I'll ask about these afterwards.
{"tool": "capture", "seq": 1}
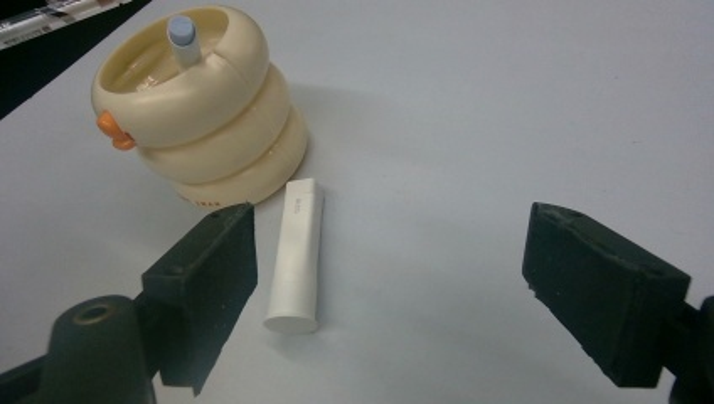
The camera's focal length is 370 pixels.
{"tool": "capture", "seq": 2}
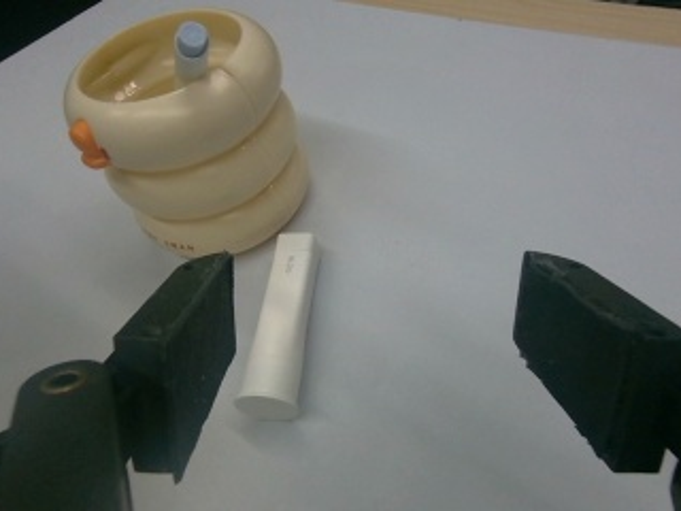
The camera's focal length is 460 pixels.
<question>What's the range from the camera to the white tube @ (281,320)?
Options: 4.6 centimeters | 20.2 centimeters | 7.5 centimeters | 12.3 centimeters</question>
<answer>20.2 centimeters</answer>
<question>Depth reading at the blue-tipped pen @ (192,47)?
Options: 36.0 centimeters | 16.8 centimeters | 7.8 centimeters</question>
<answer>16.8 centimeters</answer>
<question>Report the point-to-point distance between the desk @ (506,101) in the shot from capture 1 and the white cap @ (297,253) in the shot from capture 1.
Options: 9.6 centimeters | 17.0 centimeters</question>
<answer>17.0 centimeters</answer>
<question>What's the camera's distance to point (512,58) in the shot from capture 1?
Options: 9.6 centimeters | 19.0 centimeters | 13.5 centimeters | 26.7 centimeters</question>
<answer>26.7 centimeters</answer>
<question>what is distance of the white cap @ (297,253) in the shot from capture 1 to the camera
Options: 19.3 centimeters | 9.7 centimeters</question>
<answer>19.3 centimeters</answer>
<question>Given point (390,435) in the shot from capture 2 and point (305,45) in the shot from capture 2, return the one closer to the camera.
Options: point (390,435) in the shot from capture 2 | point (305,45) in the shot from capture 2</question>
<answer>point (390,435) in the shot from capture 2</answer>
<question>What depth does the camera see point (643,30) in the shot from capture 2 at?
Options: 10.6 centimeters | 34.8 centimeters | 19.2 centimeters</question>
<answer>34.8 centimeters</answer>
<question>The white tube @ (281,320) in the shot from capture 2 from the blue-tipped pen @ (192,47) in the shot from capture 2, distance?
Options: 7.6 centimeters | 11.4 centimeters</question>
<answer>11.4 centimeters</answer>
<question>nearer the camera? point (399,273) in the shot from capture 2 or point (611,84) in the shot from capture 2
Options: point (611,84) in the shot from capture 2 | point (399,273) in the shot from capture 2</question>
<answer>point (399,273) in the shot from capture 2</answer>
